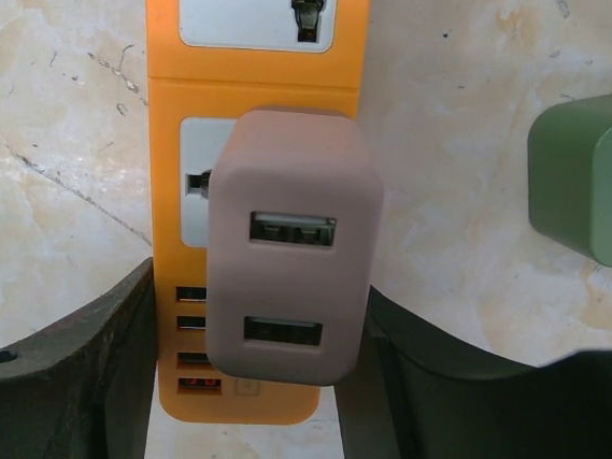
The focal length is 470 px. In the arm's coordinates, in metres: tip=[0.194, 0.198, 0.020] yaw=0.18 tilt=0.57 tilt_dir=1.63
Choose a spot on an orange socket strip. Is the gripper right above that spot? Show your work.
Orange socket strip: pixel (212, 83)
Going straight down, the gripper lands at: (249, 268)
Error right in the image ≈ -0.010 m
Error up in the image ≈ 0.059 m
Image right, in the arm's axes = (cos(yaw), sin(yaw)) = (cos(0.18), sin(0.18)) = (0.984, 0.179)
Image up, in the arm's axes = (-sin(yaw), cos(yaw)) = (-0.179, 0.984)
Move = error right · image right + error up · image up = -0.010 · (0.984, 0.179) + 0.059 · (-0.179, 0.984) = (-0.020, 0.056) m
New position = tip + move = (0.194, 0.198) + (-0.020, 0.056) = (0.174, 0.254) m
Distance to move = √((-0.020)² + 0.056²) = 0.059 m
Lined up (within 0.02 m)? 0.059 ≥ 0.02, so no
